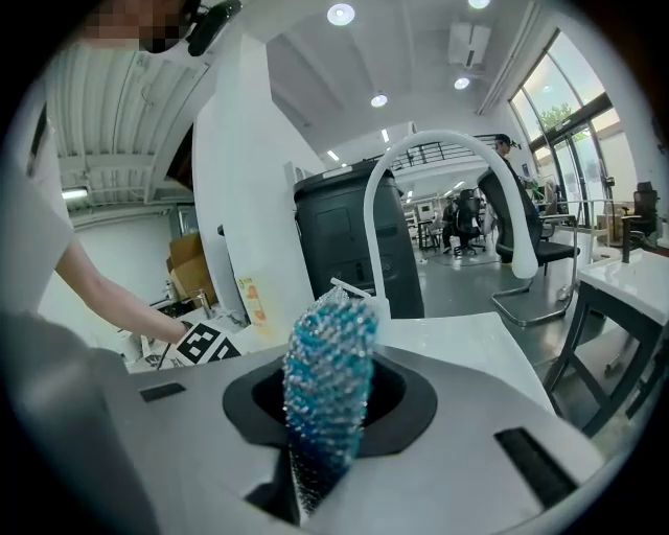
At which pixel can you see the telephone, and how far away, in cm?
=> I'd need a view that shows the telephone, and this one doesn't.
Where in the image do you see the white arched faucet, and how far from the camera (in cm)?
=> (451, 139), 12 cm
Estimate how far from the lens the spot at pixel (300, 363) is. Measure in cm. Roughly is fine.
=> Around 7 cm.
